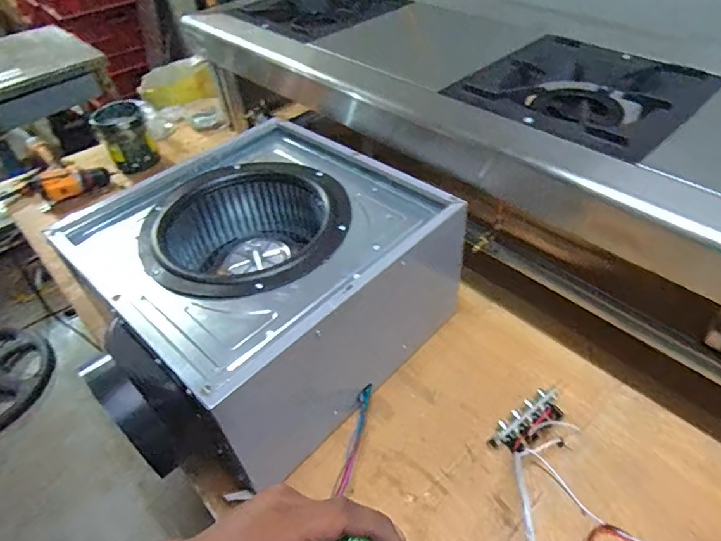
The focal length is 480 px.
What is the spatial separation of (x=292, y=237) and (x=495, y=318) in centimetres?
35.5

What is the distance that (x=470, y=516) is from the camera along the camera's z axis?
1.851 ft

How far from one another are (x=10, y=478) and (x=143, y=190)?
1.261m

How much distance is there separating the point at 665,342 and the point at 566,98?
38.2 cm

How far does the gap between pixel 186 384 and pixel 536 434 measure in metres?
0.433

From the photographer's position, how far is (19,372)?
1.606 m

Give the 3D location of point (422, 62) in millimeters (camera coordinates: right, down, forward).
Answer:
(132, -442, 1018)

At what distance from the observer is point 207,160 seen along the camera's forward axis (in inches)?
30.26

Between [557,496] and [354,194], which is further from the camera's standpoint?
[354,194]

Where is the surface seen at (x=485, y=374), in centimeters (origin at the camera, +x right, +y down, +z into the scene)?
(18.1, 14.9, 68.7)

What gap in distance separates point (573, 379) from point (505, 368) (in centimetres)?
9.4

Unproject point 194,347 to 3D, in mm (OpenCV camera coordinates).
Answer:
(-178, 83, 525)

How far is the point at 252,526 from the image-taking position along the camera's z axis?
28.5cm

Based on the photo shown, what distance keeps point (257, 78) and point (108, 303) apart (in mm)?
731

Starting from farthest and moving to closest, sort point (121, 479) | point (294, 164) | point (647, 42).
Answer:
point (121, 479), point (647, 42), point (294, 164)

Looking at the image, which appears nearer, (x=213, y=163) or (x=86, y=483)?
(x=213, y=163)

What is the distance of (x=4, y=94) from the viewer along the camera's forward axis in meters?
1.530

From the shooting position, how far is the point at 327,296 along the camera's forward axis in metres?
0.548

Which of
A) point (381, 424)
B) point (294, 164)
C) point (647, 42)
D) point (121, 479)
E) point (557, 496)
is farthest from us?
point (121, 479)

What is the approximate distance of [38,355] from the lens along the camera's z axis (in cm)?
163.2

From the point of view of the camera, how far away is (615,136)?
0.575 meters

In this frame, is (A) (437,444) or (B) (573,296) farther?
(B) (573,296)

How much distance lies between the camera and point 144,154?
1.103 metres
